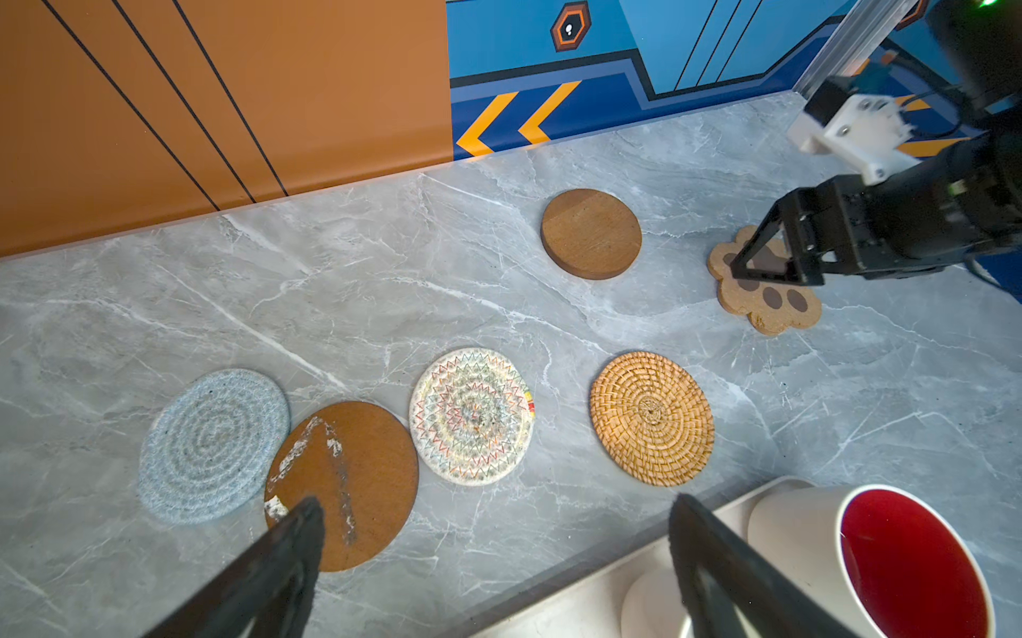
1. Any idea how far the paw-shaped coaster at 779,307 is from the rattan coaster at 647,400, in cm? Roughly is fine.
Best guess: 18cm.
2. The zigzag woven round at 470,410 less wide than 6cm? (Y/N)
N
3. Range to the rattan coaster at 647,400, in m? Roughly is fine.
The rattan coaster at 647,400 sits about 0.32m away.
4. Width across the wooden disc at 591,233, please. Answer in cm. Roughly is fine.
Around 11cm across.
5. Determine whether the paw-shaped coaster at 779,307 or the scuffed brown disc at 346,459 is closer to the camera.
Should be the scuffed brown disc.
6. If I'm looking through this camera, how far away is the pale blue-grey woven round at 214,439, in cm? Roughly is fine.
Maybe 28cm.
